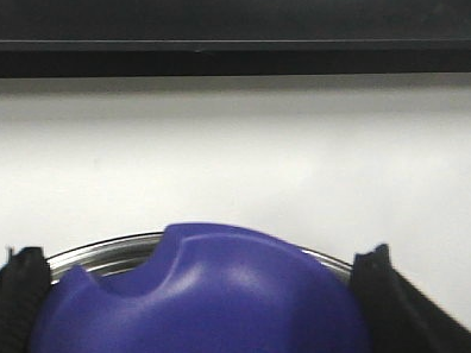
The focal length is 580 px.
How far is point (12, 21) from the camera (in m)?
0.343
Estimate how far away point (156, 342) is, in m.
0.110
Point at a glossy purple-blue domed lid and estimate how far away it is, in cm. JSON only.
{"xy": [202, 340], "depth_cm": 11.1}
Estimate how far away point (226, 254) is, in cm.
12.2
